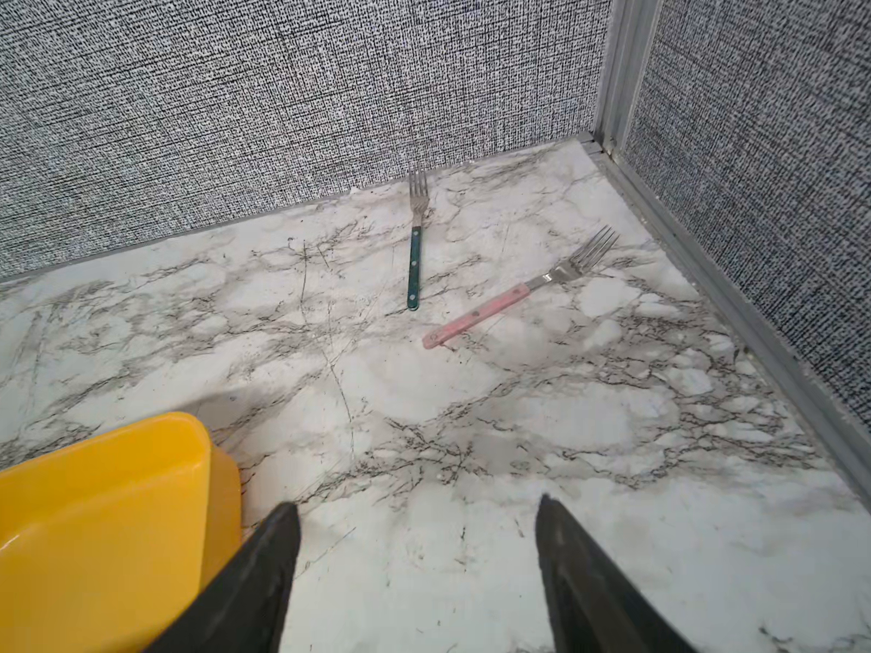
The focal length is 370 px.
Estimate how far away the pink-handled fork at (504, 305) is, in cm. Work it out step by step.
Physical size ≈ 23.1 cm
Opposite edges: (437, 346), (618, 236)
Apparent size = sqrt((618 - 437)^2 + (346 - 236)^2) = 212 px
Depth = focal length * physical size / apparent size = 370 * 23.1 / 212 = 40.3 cm
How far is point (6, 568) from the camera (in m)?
0.30
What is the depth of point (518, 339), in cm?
34.6
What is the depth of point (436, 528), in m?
0.27
